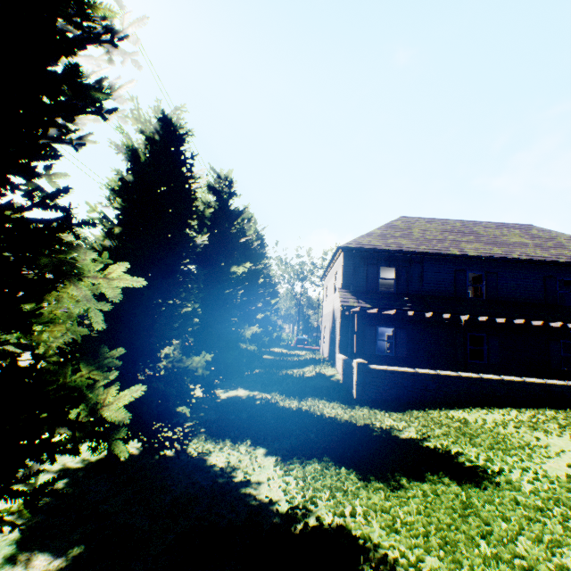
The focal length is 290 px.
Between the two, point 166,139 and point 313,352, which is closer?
point 166,139

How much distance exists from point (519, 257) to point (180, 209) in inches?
728

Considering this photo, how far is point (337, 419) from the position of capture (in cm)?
945

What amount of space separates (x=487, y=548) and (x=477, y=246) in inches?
688

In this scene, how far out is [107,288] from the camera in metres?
2.96

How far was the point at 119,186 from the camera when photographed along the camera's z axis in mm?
6848

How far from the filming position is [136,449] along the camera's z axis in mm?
7586

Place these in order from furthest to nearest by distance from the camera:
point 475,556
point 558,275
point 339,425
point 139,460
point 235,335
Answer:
point 558,275
point 235,335
point 339,425
point 139,460
point 475,556

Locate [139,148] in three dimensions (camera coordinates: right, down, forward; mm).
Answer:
(-3806, -3573, 7449)

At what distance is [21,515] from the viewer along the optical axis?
11.5 ft

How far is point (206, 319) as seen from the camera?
12.9m

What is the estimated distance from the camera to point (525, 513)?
4.46 m

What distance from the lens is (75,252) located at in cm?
277

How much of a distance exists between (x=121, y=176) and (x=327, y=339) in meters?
16.9

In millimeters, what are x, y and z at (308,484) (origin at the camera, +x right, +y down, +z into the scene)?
(443, 3880, 5555)

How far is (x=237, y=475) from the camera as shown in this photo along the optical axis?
6.46 metres

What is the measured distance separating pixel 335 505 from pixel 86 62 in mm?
7586

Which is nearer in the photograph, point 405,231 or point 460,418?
point 460,418

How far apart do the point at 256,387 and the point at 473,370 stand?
1179 cm

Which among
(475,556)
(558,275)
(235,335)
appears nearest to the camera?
(475,556)

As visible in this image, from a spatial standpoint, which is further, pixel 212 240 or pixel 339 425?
pixel 212 240

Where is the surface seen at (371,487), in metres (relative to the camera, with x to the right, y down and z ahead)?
(1.63, 3.82, 5.40)

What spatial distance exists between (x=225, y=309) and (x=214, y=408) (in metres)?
4.05
